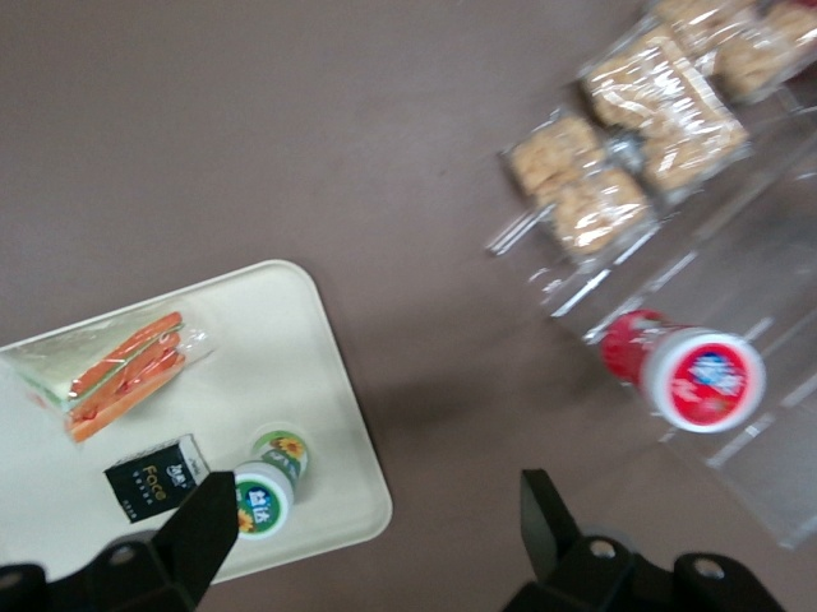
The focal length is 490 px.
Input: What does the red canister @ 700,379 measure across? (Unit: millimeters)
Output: 51 mm.
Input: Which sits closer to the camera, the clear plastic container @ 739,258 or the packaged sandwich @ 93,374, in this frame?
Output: The packaged sandwich.
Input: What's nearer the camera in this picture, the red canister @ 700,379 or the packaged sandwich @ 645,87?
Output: The red canister.
